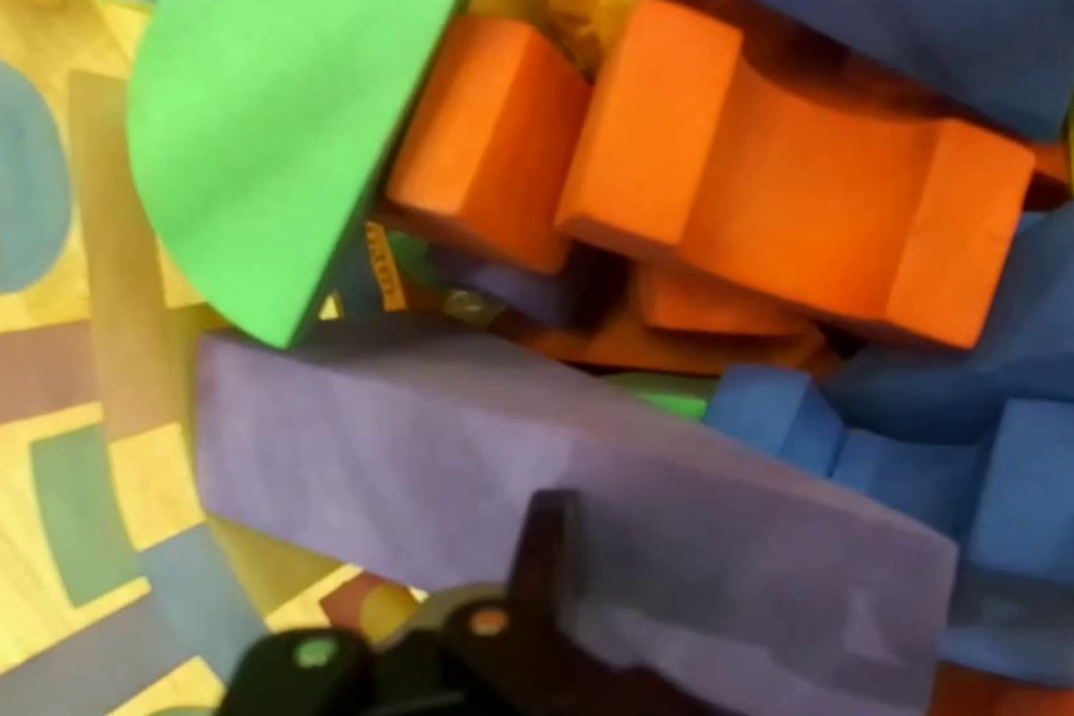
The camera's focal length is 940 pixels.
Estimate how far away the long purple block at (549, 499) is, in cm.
16.5
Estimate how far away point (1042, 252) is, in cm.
16.5
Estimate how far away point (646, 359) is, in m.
0.19
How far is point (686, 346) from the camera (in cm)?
18.8
